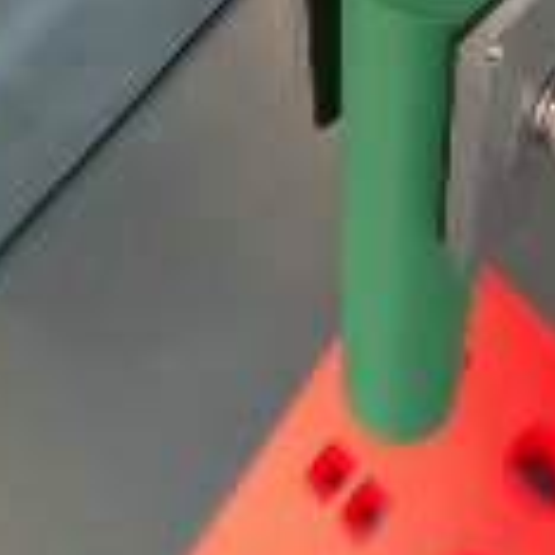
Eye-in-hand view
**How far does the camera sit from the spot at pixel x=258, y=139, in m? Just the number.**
0.526

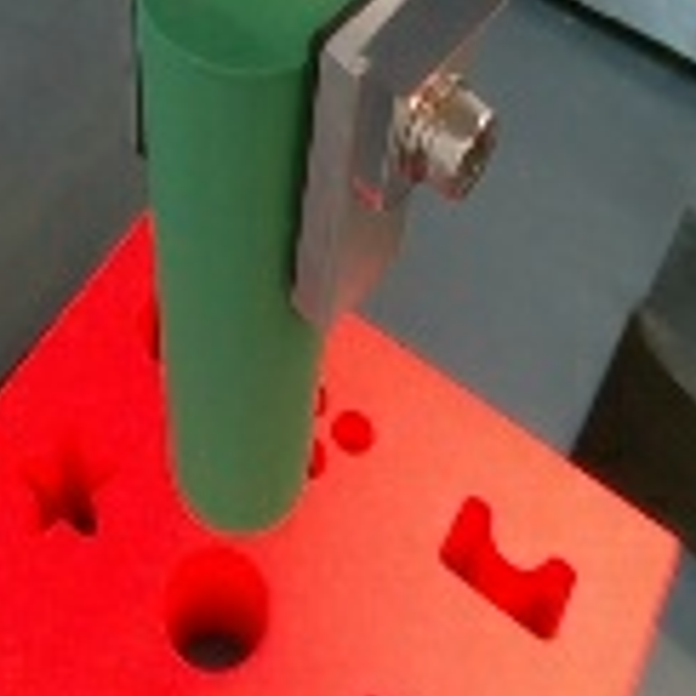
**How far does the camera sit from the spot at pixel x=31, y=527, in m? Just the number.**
0.306

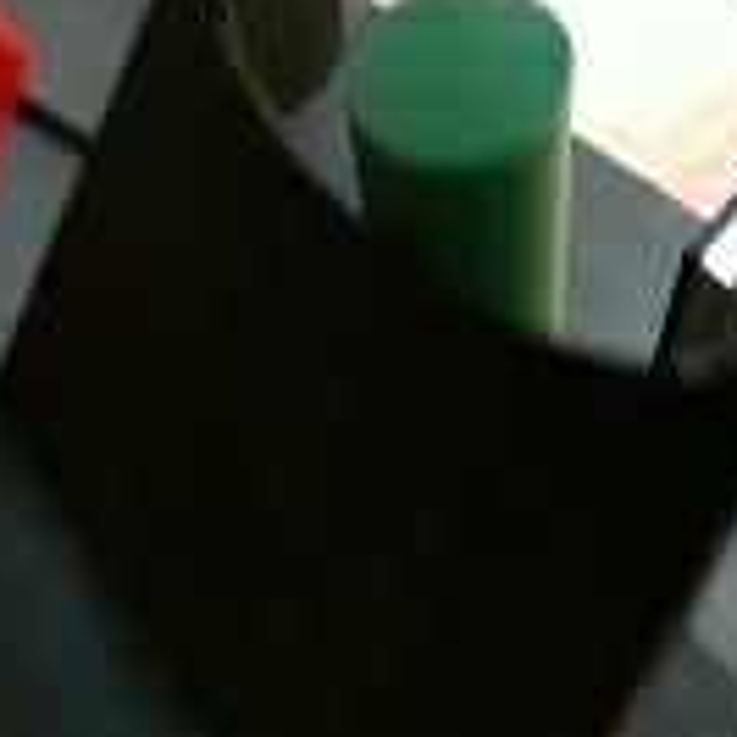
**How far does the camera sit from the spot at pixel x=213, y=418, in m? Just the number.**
0.132

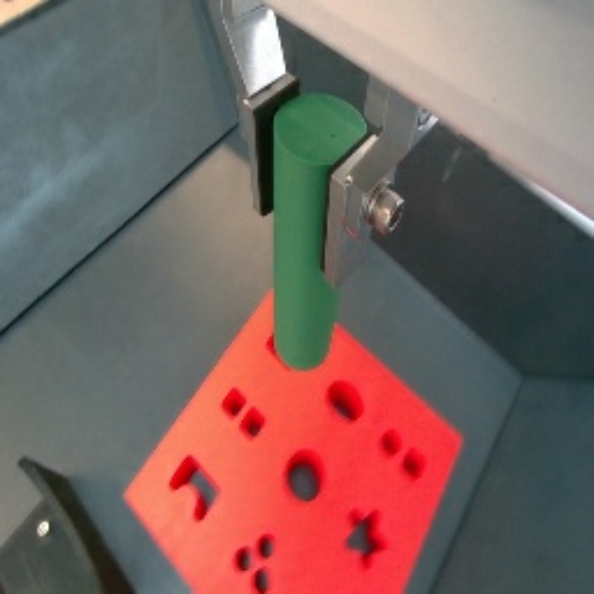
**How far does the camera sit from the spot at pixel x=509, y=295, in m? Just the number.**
0.407

